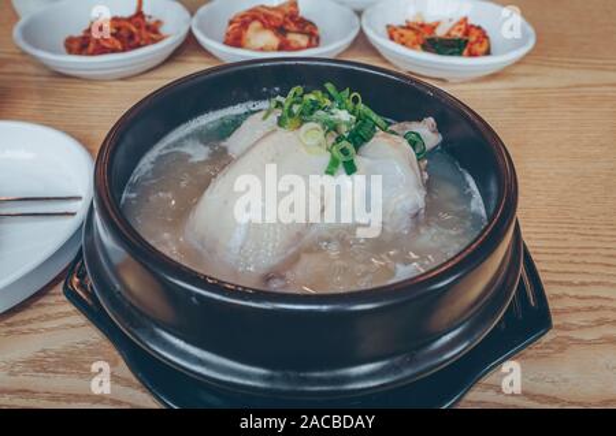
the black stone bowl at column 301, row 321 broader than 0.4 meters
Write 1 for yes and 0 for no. 0
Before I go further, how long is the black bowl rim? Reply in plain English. The longest side of the black bowl rim is approximately 0.165 meters.
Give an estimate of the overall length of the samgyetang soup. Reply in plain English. The length of the samgyetang soup is about 0.165 meters.
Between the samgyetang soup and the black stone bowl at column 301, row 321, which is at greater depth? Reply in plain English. Comparing how far the samgyetang soup and the black stone bowl at column 301, row 321 are from the camera, the farther is the samgyetang soup.
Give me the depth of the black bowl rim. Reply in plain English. The black bowl rim has a depth from the camera of 0.342 meters.
